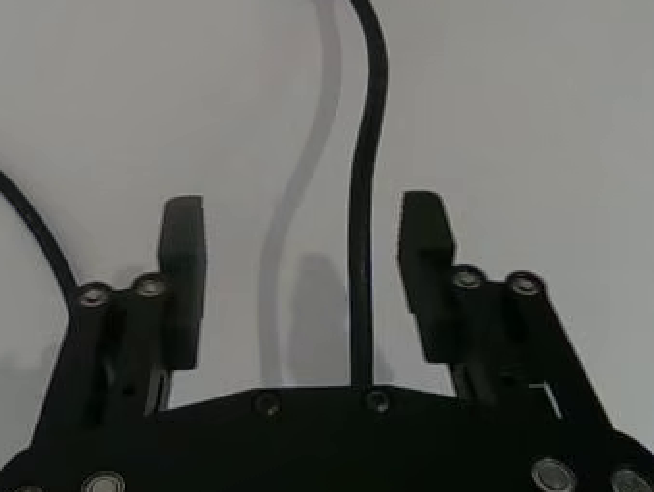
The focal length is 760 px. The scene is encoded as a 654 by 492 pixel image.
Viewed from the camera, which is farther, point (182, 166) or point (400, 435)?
point (182, 166)

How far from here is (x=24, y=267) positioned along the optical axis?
0.223 m

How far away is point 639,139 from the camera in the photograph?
23.1 centimetres

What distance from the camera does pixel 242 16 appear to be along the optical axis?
25.0 centimetres

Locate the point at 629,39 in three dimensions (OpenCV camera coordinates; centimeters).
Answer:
(9.6, -6.6, 24.1)

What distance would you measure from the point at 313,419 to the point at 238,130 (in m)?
0.142

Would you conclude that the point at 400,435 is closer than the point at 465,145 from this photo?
Yes

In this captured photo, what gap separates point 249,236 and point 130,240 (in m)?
0.036

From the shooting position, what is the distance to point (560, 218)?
0.737 ft

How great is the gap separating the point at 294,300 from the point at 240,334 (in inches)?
0.71

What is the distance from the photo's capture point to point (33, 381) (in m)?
0.212

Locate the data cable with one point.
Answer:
(365, 159)

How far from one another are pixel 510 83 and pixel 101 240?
0.135 m

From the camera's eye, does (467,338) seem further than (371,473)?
Yes

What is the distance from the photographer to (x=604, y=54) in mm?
239

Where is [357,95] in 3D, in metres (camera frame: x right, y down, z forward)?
(0.010, -0.048, 0.238)

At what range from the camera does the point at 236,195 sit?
0.228m

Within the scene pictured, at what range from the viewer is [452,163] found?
23.0 centimetres
